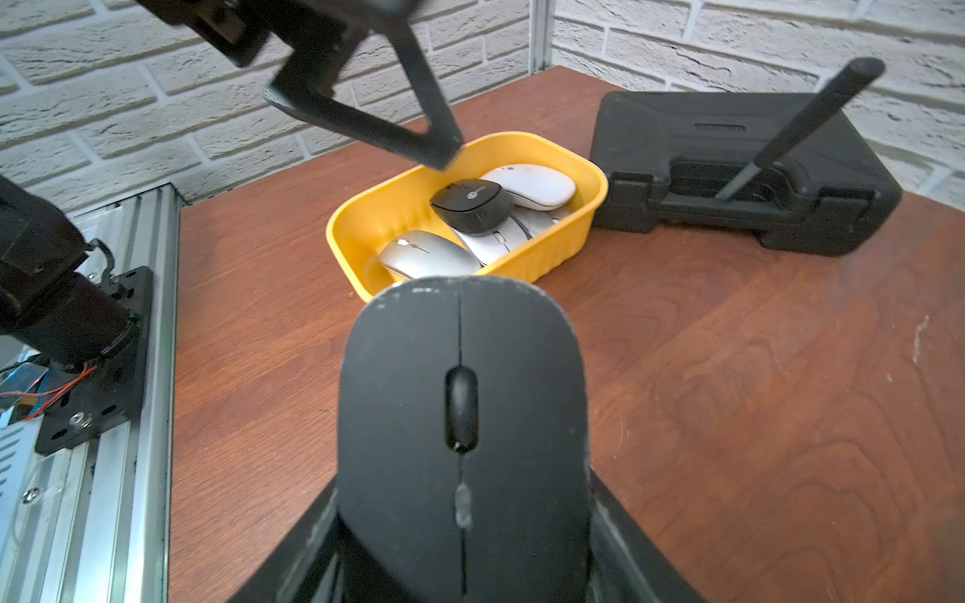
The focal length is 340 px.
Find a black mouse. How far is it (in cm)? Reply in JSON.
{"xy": [462, 418], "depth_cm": 6.9}
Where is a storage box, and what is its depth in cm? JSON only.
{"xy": [543, 258], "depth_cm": 29.6}
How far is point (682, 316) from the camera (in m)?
0.28
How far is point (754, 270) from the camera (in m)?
0.30
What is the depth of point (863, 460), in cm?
20.8
